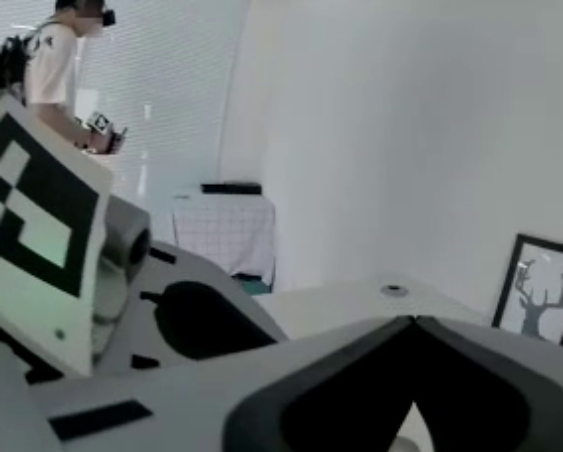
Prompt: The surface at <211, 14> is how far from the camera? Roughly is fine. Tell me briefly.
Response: About 206 cm from the camera.

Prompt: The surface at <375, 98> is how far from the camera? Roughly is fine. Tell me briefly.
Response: About 87 cm from the camera.

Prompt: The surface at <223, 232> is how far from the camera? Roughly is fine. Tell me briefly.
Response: About 186 cm from the camera.

